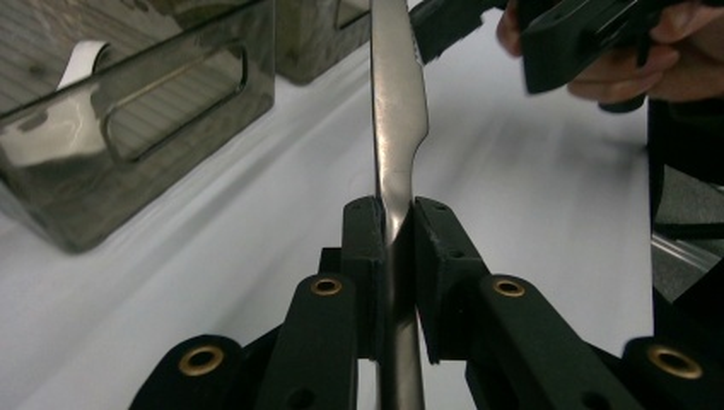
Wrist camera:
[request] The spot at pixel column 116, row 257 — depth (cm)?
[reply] It's roughly 17.0 centimeters from the lens.
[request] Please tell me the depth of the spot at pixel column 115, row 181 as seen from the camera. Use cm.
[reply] I'd say 16.1 centimeters.
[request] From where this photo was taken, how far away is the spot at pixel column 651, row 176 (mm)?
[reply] 291 millimeters from the camera.
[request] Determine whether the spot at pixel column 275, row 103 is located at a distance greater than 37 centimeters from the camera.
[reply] no
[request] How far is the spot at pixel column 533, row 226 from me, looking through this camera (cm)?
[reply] I'd estimate 23.4 centimeters.
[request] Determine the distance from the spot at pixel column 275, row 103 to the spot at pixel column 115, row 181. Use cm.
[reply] Approximately 12.4 centimeters.
